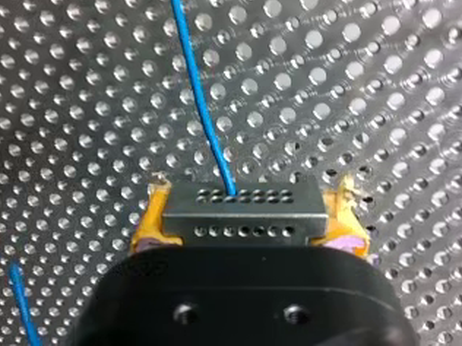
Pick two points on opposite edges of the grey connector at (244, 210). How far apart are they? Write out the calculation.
Real size: about 4.3 cm
Edges: (163, 210), (326, 210)
Size in pixels = 326 - 163 = 163 px
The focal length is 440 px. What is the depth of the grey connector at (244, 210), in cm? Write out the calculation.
Distance from the camera = focal length * real size / size in pixels = 440 * 4.3 / 163 = 11.6 cm
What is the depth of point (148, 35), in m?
0.263
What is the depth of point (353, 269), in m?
0.083
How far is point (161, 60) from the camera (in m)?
0.266
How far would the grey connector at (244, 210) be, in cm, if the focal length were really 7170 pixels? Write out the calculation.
Distance from the camera = focal length * real size / size in pixels = 7170 * 4.3 / 163 = 189.1 cm
